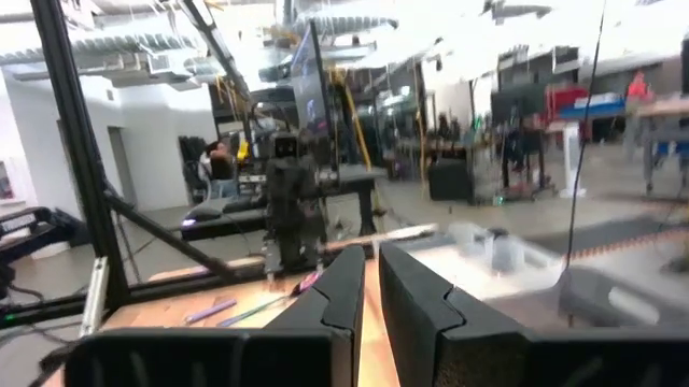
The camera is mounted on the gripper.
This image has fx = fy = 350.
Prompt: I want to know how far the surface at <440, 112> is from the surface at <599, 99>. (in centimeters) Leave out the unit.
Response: 197.6

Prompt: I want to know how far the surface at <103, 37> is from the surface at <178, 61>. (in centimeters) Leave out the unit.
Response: 97.9

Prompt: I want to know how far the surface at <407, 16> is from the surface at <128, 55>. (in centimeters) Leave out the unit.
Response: 378.3

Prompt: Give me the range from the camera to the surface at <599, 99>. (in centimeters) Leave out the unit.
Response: 440.8

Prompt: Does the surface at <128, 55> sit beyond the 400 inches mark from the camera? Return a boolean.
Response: false

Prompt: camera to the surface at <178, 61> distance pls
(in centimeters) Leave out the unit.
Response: 484.2

